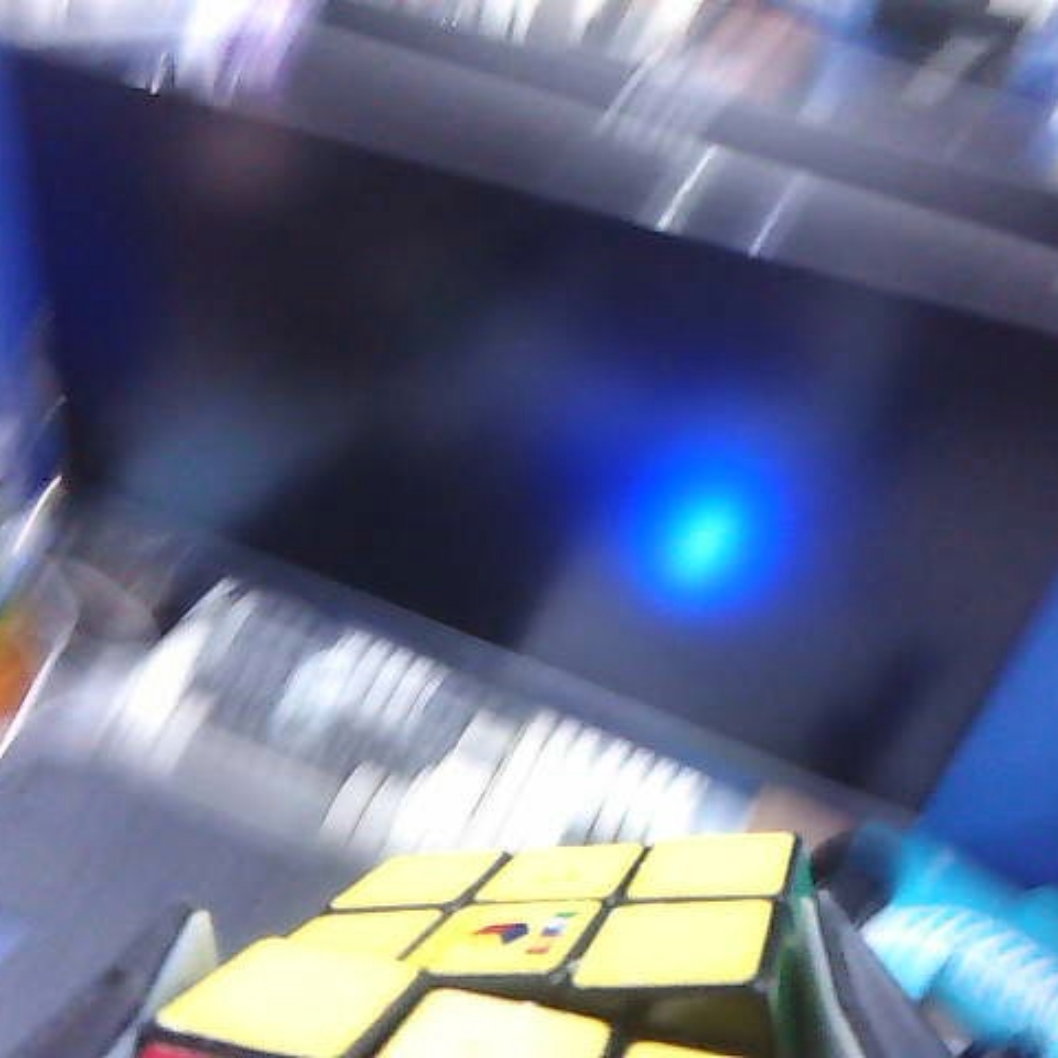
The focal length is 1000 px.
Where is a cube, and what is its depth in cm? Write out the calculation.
Location: (287, 1001)
Edge pixels: (178, 996), (411, 1000)
Size in pixels = sqrt((411 - 178)^2 + (1000 - 996)^2) = 233 px
Physical size ≈ 2.0 cm
Distance = focal length * physical size / size in pixels = 1000 * 2.0 / 233 = 8.6 cm
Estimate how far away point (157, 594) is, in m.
0.817
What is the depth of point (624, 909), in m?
0.110
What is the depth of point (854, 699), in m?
0.594
